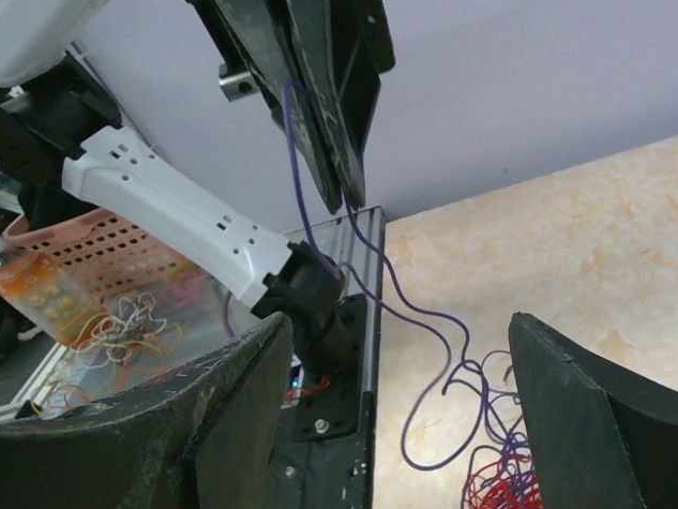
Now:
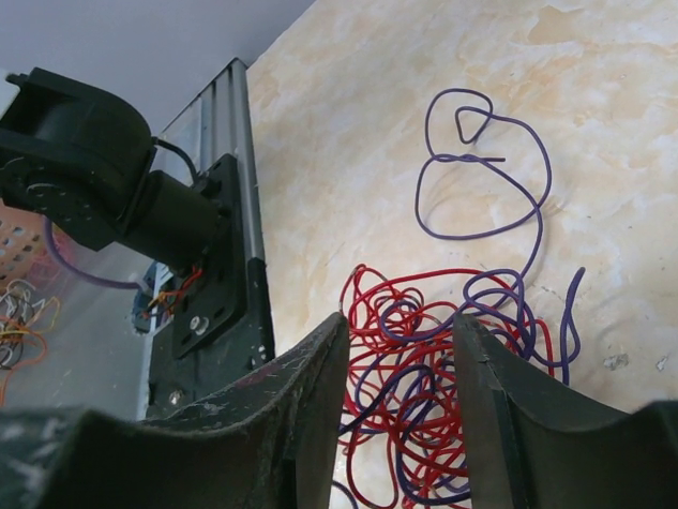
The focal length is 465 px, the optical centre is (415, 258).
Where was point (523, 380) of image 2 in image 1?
on the gripper
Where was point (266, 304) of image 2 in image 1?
[371, 432]
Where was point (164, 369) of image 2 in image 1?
[281, 442]
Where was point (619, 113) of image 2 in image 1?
hidden
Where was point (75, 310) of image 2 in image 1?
[197, 347]
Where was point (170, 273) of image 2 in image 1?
[300, 368]
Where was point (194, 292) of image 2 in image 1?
[319, 396]
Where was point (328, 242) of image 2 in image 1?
[429, 411]
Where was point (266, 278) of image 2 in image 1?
[375, 412]
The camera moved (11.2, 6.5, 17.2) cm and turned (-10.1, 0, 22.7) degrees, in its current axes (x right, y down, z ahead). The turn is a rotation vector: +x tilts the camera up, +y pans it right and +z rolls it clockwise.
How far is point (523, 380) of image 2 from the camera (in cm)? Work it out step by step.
In image 1: it moves with the camera, so can't triangulate
Estimated depth: about 9.1 cm
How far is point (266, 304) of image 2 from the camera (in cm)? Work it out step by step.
In image 1: (371, 432)
Lens distortion: small
With the camera's turn undone = (371, 432) rotated by (10.1, 0, -22.7) degrees = (425, 349)
Parallax in x = 425 - 266 = 159 px
Pixels from centre = 425 - 415 = 10 px
Depth = (focal length * move right - pixels from centre * move ahead) / parallax = (465 * 11.2 - 10 * 17.2) / 159 = (5208 - 172) / 159 = 5036 / 159 = 31.7 cm
